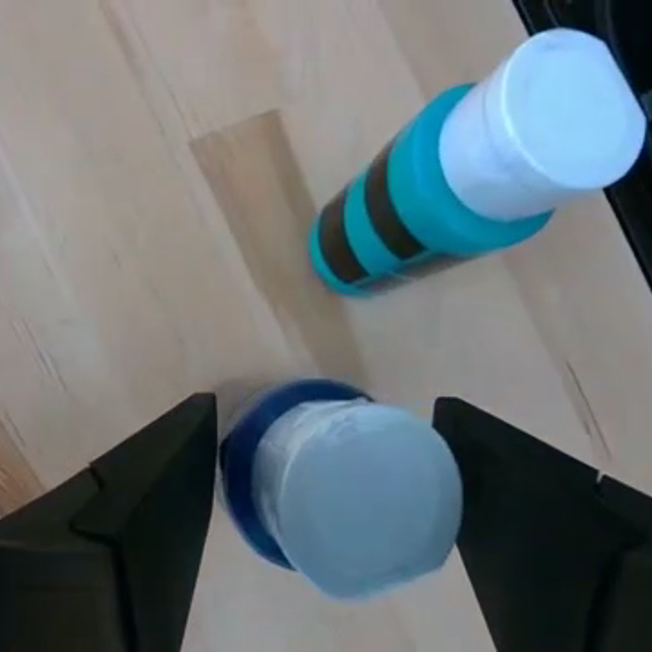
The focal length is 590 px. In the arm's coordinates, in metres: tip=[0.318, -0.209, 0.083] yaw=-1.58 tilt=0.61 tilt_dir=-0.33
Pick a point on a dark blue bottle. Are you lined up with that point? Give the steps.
Dark blue bottle: pixel (345, 498)
Going straight down, the gripper lands at: (329, 432)
Offset right in the picture ≈ -0.005 m (as if seen from straight overhead; perspective puts the point's pixel right of the landing spot)
Offset up in the picture ≈ -0.010 m
Picture right, in the arm's axes = (cos(yaw), sin(yaw)) = (cos(-1.58), sin(-1.58)) = (-0.009, -1.000)
Picture up, in the arm's axes = (-sin(yaw), cos(yaw)) = (1.000, -0.009)
Move = offset right * picture right + offset up * picture up = -0.005 * (-0.009, -1.000) + (-0.010) * (1.000, -0.009) = (-0.010, 0.005) m
Goal = tip + move = (0.318, -0.209) + (-0.010, 0.005) = (0.308, -0.204) m
Length of the move = sqrt((-0.010)^2 + 0.005^2) = 0.011 m
Lined up (within 0.02 m)? 0.011 < 0.02, so yes
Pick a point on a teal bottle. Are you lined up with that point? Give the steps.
Teal bottle: pixel (451, 172)
Going straight down, the gripper lands at: (329, 432)
Offset right in the picture ≈ 0.020 m
Offset up in the picture ≈ 0.047 m
Picture right, in the arm's axes = (cos(yaw), sin(yaw)) = (cos(-1.58), sin(-1.58)) = (-0.009, -1.000)
Picture up, in the arm's axes = (-sin(yaw), cos(yaw)) = (1.000, -0.009)
Move = offset right * picture right + offset up * picture up = 0.020 * (-0.009, -1.000) + 0.047 * (1.000, -0.009) = (0.047, -0.020) m
Goal = tip + move = (0.318, -0.209) + (0.047, -0.020) = (0.365, -0.229) m
Length of the move = sqrt(0.047^2 + (-0.020)^2) = 0.051 m
Lined up (within 0.02 m)? 0.051 >= 0.02, so no
